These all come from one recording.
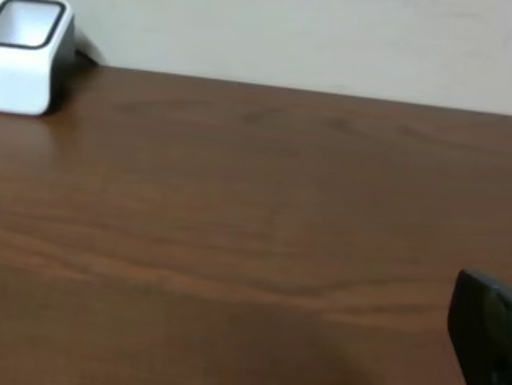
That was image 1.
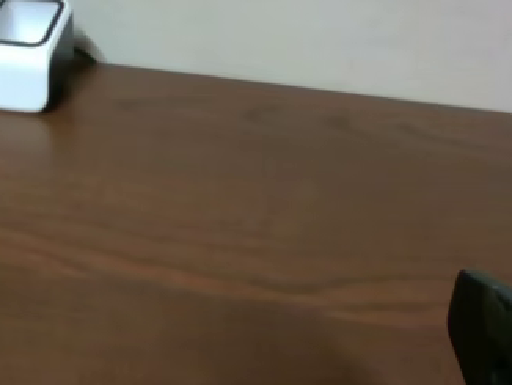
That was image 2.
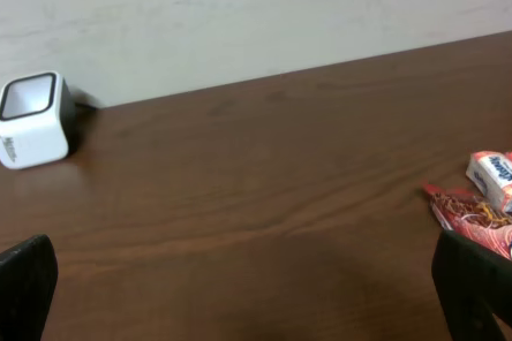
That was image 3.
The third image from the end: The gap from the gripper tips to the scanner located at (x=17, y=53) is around 424 mm.
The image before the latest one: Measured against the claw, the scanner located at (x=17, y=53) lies left.
